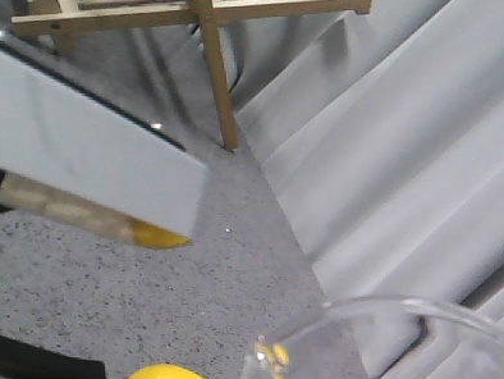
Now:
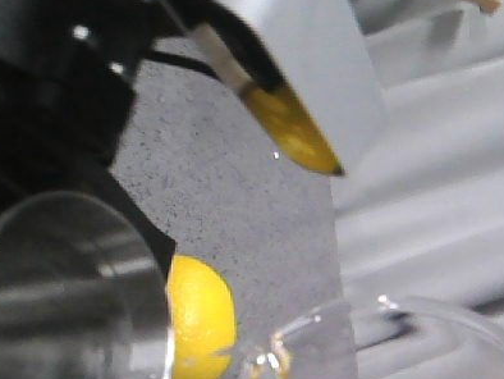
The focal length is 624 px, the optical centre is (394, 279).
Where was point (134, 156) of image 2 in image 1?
[83, 290]
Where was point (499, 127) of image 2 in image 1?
[425, 117]
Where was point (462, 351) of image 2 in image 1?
moved
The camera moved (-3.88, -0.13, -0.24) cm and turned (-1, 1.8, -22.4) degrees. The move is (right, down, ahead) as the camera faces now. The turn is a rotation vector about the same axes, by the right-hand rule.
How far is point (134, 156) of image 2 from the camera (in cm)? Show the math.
Same point in image 1: (83, 290)
Lens distortion: small
Corrected for the turn = (83, 290) rotated by (1, -1.8, 22.4) degrees = (80, 154)
Parallax in x = 80 − 134 = -54 px
Pixels from centre = 80 − 394 = -314 px
Depth = (focal length × move right − pixels from centre × move ahead) / parallax = (624 × (-3.88) − (-314) × (-0.24)) / (-54) = (-2421.12 − 75.36) / (-54) = -2496.48 / (-54) = 46.2 cm
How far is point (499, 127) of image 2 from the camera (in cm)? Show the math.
Same point in image 1: (425, 117)
Lens distortion: small
Corrected for the turn = (425, 117) rotated by (1, -1.8, 22.4) degrees = (468, 126)
Parallax in x = 468 − 499 = -31 px
Pixels from centre = 468 − 394 = 74 px
Depth = (focal length × move right − pixels from centre × move ahead) / parallax = (624 × (-3.88) − 74 × (-0.24)) / (-31) = (-2421.12 − (-17.76)) / (-31) = -2403.36 / (-31) = 77.5 cm
